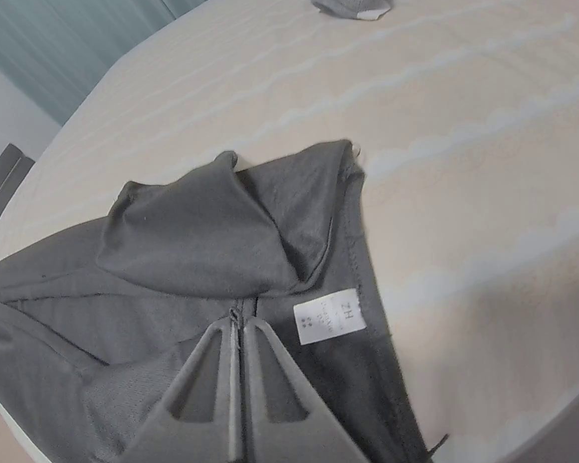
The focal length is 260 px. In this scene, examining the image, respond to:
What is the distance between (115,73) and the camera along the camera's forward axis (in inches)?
30.22

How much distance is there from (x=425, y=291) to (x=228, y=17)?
2.185 feet

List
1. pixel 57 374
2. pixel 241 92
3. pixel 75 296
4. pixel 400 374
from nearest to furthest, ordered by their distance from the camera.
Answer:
pixel 400 374
pixel 57 374
pixel 75 296
pixel 241 92

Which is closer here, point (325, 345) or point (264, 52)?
point (325, 345)

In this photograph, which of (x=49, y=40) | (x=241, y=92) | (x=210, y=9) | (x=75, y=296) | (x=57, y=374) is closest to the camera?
(x=57, y=374)

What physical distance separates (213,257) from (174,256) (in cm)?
2.9

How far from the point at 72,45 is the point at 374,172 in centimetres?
221.3

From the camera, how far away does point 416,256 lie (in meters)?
0.128

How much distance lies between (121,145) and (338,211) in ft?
1.165

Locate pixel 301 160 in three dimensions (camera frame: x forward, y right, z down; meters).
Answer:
(0.157, 0.009, -0.043)

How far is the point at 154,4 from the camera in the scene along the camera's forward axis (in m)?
0.981

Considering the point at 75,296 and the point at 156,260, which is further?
the point at 75,296

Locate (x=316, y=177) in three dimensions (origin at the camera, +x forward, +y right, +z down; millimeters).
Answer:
(148, 16, -31)

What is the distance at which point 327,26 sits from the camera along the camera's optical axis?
0.862 feet

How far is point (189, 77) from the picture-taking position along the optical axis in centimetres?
35.6

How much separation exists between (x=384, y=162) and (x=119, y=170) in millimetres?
314

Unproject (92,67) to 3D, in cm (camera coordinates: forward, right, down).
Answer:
(129.5, -141.7, -119.1)

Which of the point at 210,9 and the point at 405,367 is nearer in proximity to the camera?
the point at 405,367

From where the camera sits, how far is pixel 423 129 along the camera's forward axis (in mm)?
156

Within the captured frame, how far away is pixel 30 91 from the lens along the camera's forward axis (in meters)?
1.387

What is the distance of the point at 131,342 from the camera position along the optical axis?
14.3 cm

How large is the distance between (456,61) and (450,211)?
0.449ft

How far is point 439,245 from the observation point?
126 mm
